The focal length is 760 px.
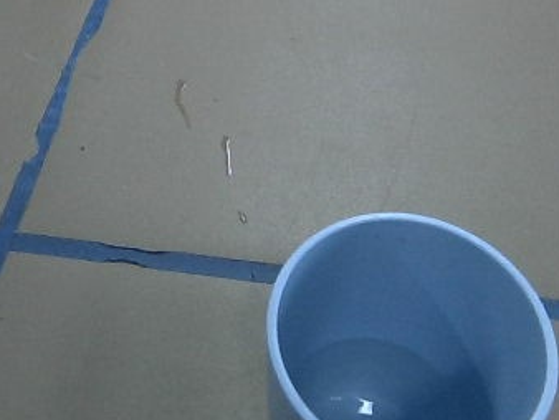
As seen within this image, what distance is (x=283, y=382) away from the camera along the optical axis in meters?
0.198

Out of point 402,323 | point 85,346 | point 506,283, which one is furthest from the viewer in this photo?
point 85,346

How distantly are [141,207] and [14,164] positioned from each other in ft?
0.222

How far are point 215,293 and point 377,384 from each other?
0.081 meters

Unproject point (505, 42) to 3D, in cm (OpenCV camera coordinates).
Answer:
(13.1, -9.8, 44.1)

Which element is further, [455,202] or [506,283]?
[455,202]

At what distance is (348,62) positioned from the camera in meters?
0.423

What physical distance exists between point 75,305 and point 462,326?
0.163 metres

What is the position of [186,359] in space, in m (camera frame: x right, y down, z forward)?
(-0.038, 0.060, 0.314)

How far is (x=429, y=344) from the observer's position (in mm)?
265

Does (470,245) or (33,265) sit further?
(33,265)

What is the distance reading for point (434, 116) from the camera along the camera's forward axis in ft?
1.319

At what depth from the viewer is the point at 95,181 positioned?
0.363 m

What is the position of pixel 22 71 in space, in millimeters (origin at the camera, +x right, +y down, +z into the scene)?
(-138, -74, 403)

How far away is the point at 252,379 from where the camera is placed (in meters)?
0.311

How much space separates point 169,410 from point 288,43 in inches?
8.64

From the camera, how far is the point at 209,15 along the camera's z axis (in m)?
0.440

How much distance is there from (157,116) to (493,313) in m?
0.215

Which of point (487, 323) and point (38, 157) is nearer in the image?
point (487, 323)

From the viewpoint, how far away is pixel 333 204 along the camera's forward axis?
0.364 meters

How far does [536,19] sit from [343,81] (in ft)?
0.442

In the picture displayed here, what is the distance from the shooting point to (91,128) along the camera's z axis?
1.256 ft

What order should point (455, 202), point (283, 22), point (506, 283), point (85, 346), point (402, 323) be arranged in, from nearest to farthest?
point (506, 283) < point (402, 323) < point (85, 346) < point (455, 202) < point (283, 22)
